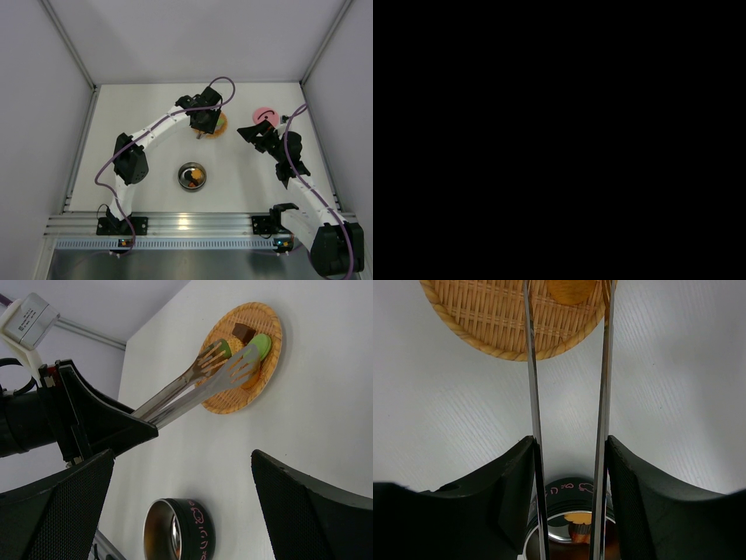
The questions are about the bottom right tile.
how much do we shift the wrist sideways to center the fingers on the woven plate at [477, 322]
Left: 88 mm
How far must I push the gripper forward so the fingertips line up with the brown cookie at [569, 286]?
147 mm
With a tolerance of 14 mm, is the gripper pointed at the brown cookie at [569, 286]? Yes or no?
No
